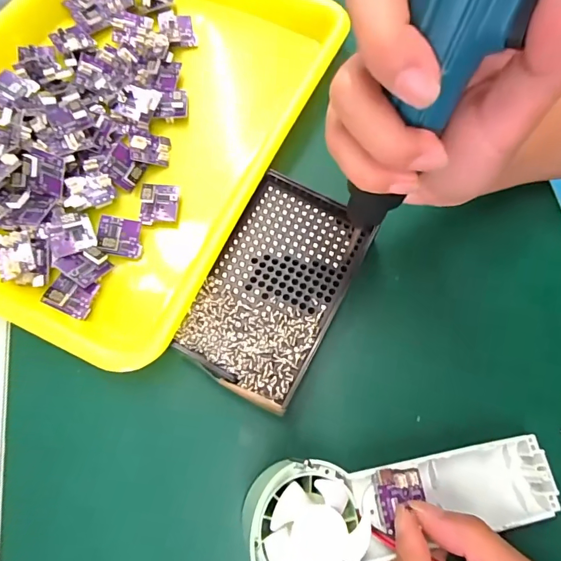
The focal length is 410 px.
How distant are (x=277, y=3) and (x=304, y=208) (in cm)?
19.6

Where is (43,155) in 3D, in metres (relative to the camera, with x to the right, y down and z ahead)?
(-0.156, -0.082, 0.273)

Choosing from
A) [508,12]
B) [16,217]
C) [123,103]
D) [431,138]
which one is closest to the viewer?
[508,12]

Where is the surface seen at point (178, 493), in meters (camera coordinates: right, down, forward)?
(-0.101, 0.212, 0.409)

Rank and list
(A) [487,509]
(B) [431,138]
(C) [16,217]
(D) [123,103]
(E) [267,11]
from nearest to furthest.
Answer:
(B) [431,138], (A) [487,509], (C) [16,217], (D) [123,103], (E) [267,11]

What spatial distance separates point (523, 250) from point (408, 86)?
0.21 metres

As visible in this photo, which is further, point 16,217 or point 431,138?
point 16,217

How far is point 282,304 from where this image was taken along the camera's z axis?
26.5 centimetres

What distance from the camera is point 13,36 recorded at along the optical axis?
326mm

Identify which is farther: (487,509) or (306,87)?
(306,87)

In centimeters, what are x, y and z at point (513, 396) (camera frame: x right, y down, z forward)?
(14.5, 7.2, 25.7)

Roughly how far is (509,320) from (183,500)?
33.8 centimetres

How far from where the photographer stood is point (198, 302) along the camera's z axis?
260 millimetres

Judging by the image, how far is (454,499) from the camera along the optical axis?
232 mm

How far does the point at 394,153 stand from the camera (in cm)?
16.0

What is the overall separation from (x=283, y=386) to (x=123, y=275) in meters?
0.13

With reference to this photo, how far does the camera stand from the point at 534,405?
0.26 m

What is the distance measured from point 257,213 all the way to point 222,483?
0.30m

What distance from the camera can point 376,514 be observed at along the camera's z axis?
0.22 meters

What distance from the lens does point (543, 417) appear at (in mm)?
257

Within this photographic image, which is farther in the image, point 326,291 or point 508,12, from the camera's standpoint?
point 326,291

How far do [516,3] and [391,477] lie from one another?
21.0 cm

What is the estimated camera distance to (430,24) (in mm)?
132
